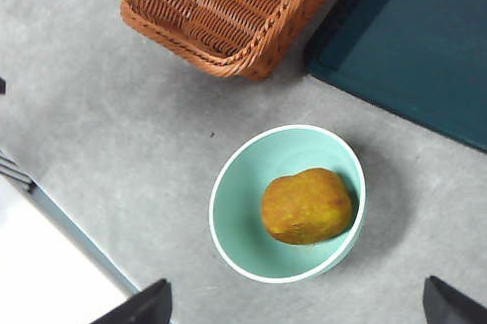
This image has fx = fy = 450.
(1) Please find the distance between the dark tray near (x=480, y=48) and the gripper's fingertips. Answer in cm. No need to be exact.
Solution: 32 centimetres
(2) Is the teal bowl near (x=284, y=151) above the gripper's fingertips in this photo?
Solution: yes
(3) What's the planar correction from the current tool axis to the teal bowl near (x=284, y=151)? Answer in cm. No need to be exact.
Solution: left 1 centimetre / down 3 centimetres
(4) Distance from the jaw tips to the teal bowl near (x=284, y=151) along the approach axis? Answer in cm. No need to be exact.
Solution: 24 centimetres
